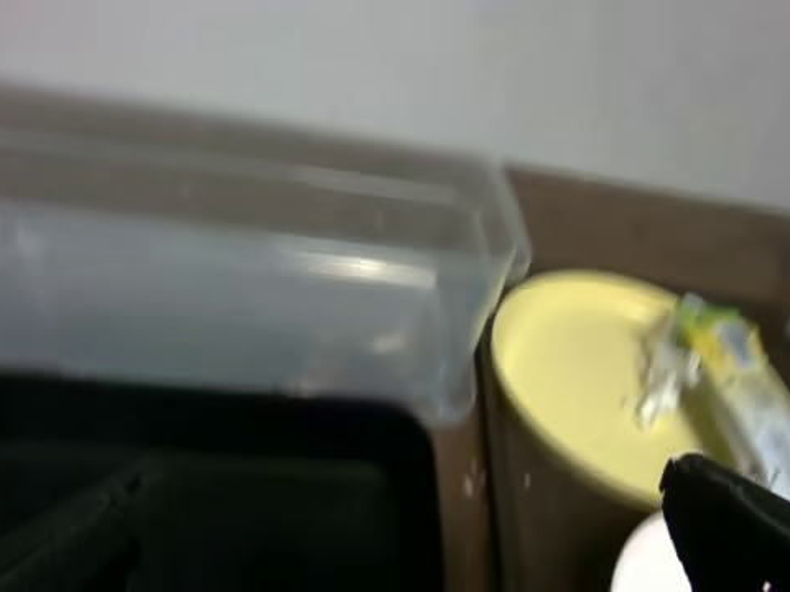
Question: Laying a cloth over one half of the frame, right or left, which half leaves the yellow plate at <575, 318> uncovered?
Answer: Left.

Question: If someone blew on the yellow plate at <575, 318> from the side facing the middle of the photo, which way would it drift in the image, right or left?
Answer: Right.

